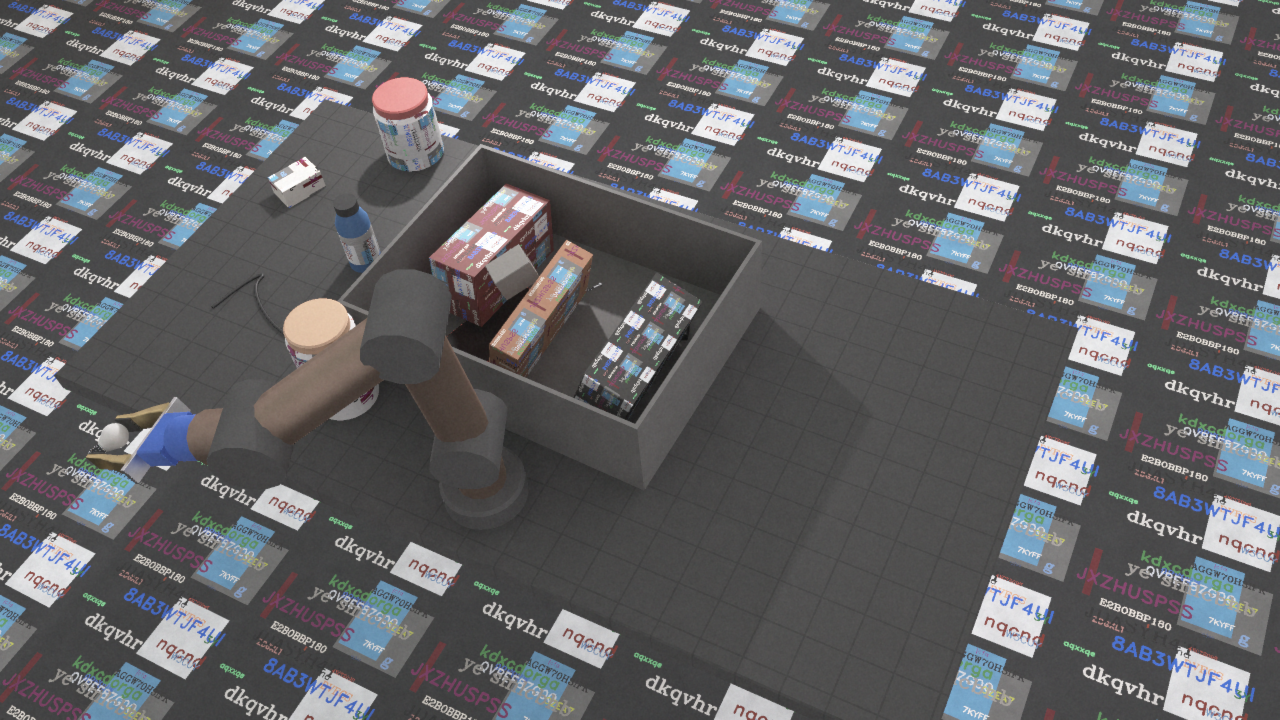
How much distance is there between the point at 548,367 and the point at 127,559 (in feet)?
3.69

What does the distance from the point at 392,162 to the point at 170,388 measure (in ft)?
1.45

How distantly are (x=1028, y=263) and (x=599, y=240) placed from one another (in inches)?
48.50

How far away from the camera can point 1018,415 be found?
4.395 feet

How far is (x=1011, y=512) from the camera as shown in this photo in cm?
126.3

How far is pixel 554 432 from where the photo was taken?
1317 mm

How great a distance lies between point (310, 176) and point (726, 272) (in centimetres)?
61.2

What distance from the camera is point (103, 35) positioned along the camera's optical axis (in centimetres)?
311.9

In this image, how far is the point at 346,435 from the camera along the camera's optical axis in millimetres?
1384

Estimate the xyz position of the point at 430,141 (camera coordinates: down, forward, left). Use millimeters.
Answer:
(-305, 1632, 292)

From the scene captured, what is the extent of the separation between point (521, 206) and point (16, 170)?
1906 mm

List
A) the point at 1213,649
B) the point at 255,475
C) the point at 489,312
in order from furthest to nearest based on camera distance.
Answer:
the point at 1213,649 > the point at 489,312 > the point at 255,475

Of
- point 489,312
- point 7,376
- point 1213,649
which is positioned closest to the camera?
point 489,312

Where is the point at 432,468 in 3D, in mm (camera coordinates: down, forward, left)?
(112, 1208, 214)

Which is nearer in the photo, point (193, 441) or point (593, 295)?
point (193, 441)

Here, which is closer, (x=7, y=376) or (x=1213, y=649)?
(x=1213, y=649)

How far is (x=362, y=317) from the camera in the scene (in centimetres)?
134.9

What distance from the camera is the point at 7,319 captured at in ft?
8.20

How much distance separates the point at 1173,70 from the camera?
9.030ft

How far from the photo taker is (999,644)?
1907 mm

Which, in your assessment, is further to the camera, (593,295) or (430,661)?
(430,661)

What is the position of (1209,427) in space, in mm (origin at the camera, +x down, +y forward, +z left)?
(123, 2137, -1040)

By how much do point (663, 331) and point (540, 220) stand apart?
0.27 metres
